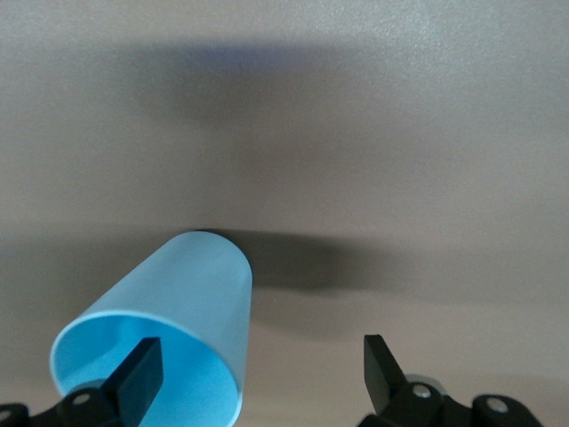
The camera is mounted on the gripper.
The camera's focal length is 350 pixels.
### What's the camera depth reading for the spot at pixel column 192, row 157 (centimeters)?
Around 18.3 centimetres

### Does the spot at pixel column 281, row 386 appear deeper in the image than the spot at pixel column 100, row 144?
Yes

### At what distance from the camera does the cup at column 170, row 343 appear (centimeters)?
Around 19.1 centimetres

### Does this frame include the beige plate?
No

